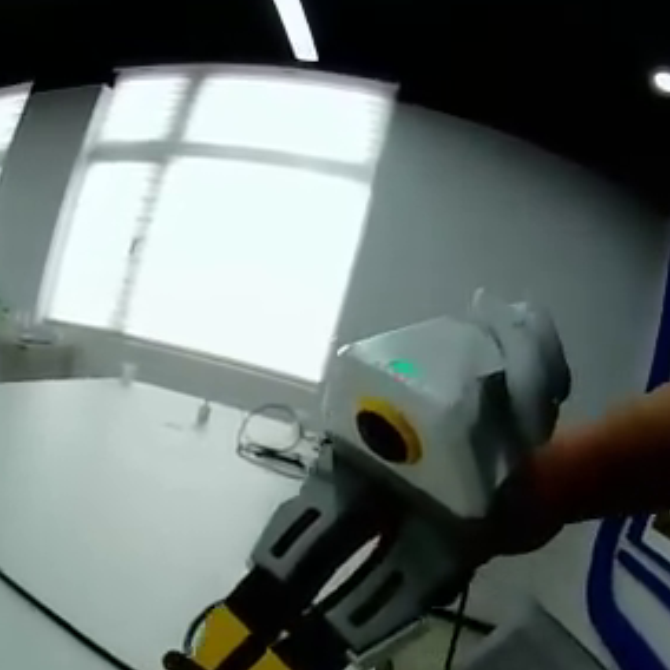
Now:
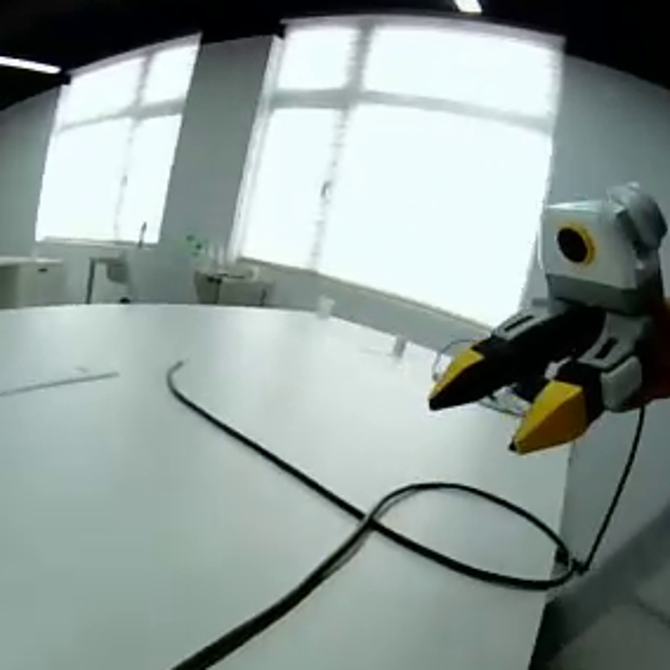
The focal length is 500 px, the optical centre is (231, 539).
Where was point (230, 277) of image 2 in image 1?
[35, 342]
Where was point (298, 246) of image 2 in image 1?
[104, 306]
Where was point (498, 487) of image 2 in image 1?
hidden
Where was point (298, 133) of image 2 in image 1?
[113, 188]
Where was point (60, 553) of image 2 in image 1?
out of view
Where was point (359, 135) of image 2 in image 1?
[174, 189]
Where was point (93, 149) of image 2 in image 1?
out of view
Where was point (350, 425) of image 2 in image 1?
[143, 544]
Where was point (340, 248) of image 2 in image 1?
[147, 308]
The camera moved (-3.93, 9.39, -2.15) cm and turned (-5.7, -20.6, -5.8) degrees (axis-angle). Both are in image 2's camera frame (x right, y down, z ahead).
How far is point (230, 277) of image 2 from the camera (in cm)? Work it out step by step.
In image 1: (35, 342)
Lens distortion: too large to triangulate
Estimated depth ≈ 255.4 cm
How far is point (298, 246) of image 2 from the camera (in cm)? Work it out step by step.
In image 1: (104, 306)
Lens distortion: too large to triangulate
Estimated depth ≈ 258.6 cm
